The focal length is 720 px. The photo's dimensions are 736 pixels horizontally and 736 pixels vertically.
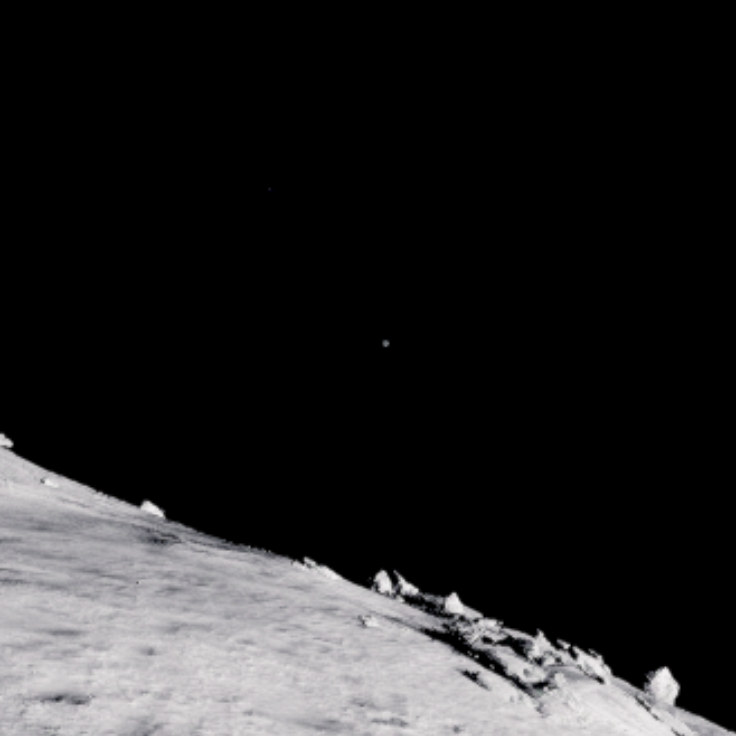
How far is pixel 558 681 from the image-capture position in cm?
1650

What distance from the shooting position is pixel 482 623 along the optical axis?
152 feet

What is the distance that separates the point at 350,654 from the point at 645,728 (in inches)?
429

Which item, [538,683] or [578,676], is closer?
[538,683]

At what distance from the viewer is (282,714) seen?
9066 millimetres

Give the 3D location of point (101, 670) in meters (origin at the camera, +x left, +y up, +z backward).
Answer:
(3.34, -3.81, -8.15)

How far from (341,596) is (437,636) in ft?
11.9

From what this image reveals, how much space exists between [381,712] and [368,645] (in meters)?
3.56

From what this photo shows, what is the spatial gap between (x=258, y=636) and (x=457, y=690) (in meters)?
4.54

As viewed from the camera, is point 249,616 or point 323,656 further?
point 249,616

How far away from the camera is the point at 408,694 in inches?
484

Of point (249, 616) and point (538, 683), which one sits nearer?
point (249, 616)

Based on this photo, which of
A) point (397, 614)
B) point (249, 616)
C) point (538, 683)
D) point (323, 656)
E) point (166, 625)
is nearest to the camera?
point (166, 625)

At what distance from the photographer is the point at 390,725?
1042cm

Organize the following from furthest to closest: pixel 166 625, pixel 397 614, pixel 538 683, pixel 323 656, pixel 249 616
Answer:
pixel 397 614
pixel 538 683
pixel 249 616
pixel 323 656
pixel 166 625

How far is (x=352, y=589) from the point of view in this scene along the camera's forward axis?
24.0 metres

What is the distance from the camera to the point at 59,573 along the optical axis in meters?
11.9

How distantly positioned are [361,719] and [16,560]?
6.67 metres

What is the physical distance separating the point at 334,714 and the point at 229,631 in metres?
2.72

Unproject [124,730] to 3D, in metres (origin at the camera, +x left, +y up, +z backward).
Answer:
(2.59, -3.87, -6.83)

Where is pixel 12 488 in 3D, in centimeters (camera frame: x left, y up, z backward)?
(1078, -376, -2035)

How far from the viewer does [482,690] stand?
47.8 ft

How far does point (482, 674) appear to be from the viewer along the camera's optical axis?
15.1 m
